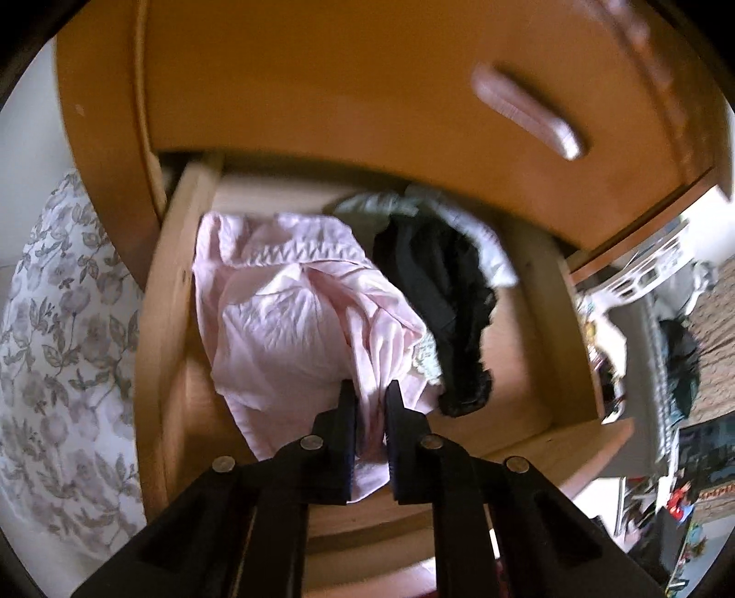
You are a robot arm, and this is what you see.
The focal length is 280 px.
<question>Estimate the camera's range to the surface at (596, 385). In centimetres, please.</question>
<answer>20.4 cm</answer>
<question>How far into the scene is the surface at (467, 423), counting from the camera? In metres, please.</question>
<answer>0.213 m</answer>
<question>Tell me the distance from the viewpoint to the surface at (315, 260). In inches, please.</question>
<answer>5.4 in</answer>
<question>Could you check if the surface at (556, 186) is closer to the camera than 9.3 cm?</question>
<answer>No</answer>
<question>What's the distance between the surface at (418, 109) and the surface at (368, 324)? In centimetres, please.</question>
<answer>10.0 cm</answer>
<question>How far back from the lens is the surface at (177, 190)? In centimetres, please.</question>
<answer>13.3 cm</answer>
